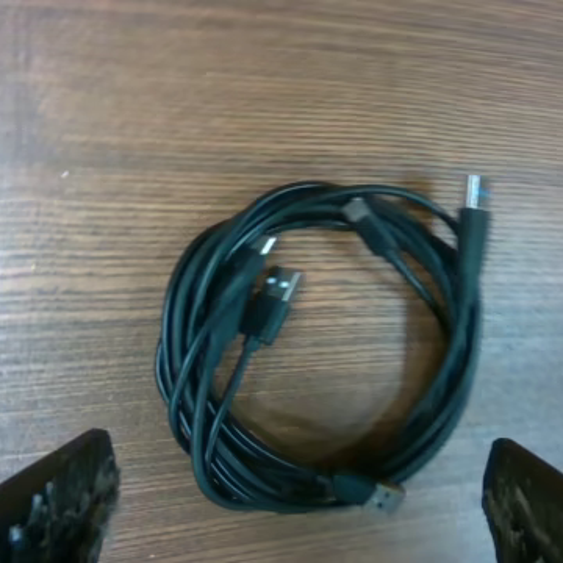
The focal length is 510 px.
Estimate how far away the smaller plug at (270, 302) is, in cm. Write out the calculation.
Physical span ≈ 2.8 cm
Edge pixels: (253, 338), (287, 270)
Span in pixels = √((287 − 253)² + (338 − 270)²) = 76 px
Depth = focal length × physical span ÷ span in pixels = 510 × 2.8 ÷ 76 = 18.8 cm
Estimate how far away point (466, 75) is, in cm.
21.3
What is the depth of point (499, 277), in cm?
22.3
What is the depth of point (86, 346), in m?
0.176
